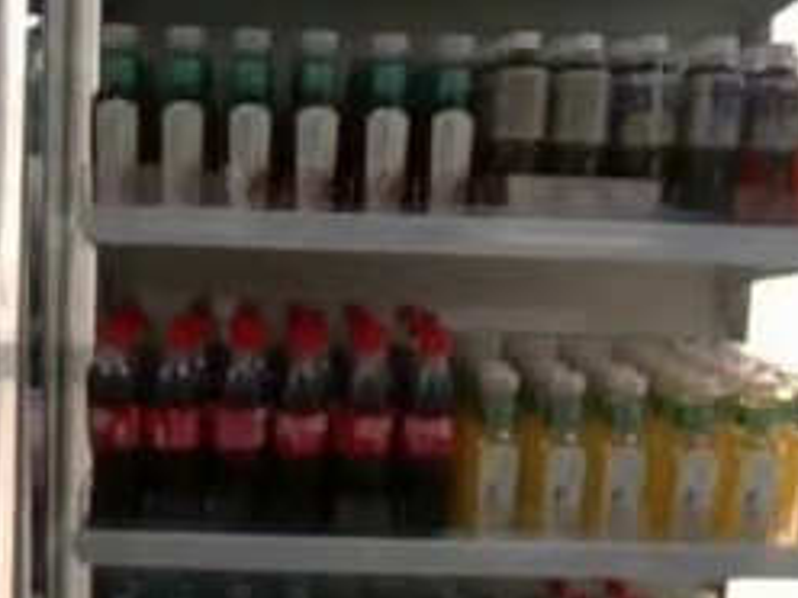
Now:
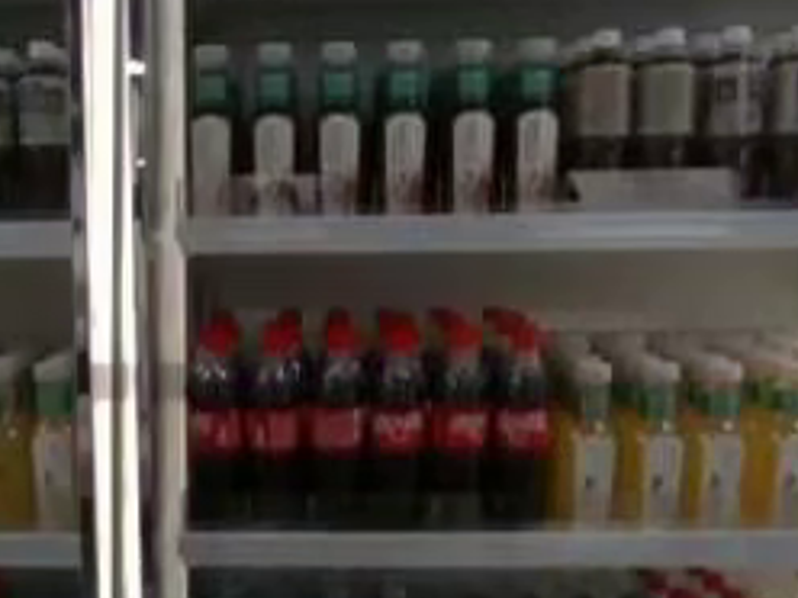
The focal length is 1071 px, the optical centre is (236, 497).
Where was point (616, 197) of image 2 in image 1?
[530, 203]
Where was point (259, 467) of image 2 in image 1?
[159, 466]
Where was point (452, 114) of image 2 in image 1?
[366, 110]
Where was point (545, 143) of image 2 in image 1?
[459, 144]
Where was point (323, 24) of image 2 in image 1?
[239, 5]
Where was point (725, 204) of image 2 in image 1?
[637, 214]
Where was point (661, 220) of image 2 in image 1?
[571, 229]
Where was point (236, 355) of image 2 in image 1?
[143, 349]
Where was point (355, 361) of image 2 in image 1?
[261, 360]
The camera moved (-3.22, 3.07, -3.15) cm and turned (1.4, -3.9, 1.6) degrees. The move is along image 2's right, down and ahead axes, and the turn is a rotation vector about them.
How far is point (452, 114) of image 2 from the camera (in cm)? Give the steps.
In image 1: (366, 110)
Lens distortion: small
Without the rotation = (366, 110) rotated by (-1.4, 3.9, -1.6) degrees = (429, 131)
Parallax in x = 429 - 452 = -23 px
Pixels from centre = 429 - 236 = 193 px
Depth = (focal length · move right - pixels from centre · move ahead) / parallax = (1071 · (-3.22) - 193 · (-3.15)) / (-23) = (-3448.62 - (-607.95)) / (-23) = -2840.67 / (-23) = 123.5 cm
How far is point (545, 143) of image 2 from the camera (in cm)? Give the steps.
In image 1: (459, 144)
Lens distortion: small
Without the rotation = (459, 144) rotated by (-1.4, 3.9, -1.6) degrees = (524, 160)
Parallax in x = 524 - 545 = -21 px
Pixels from centre = 524 - 236 = 288 px
Depth = (focal length · move right - pixels from centre · move ahead) / parallax = (1071 · (-3.22) - 288 · (-3.15)) / (-21) = (-3448.62 - (-907.2)) / (-21) = -2541.42 / (-21) = 121.0 cm
